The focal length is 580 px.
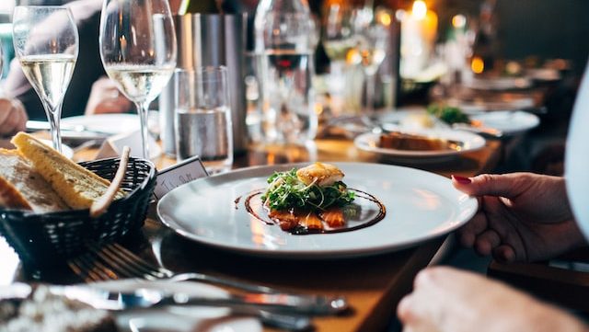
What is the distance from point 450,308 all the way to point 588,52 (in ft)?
22.5

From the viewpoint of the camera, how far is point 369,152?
1.21 meters

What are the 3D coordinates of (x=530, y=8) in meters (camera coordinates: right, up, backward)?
(2.82, 1.88, -6.91)

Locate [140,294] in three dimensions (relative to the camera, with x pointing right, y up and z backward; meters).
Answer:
(-0.13, -0.11, -0.51)

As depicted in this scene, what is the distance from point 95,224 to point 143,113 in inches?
15.9

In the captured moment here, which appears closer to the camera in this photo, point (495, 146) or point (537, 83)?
point (495, 146)

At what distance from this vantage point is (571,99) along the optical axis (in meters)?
3.48

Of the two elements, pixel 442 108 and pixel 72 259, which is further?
pixel 442 108

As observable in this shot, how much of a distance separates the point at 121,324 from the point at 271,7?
1327 mm

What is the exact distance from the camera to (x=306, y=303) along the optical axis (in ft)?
1.68

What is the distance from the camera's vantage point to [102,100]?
1833mm

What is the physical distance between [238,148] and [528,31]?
6589 mm

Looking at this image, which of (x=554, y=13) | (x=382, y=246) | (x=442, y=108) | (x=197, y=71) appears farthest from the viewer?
(x=554, y=13)

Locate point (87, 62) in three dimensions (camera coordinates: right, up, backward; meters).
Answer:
(-0.91, 0.45, -2.54)

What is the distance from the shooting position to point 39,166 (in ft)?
2.28

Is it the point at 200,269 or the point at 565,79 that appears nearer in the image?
the point at 200,269

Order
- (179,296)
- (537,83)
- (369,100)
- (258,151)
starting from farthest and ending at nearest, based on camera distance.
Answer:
(537,83)
(369,100)
(258,151)
(179,296)

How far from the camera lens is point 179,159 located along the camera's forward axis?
1.18 meters

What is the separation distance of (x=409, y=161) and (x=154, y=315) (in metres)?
0.82

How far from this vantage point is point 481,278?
0.50 metres

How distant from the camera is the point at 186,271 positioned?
63 cm

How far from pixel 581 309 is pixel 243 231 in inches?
19.1

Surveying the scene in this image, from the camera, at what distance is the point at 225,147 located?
45.8 inches
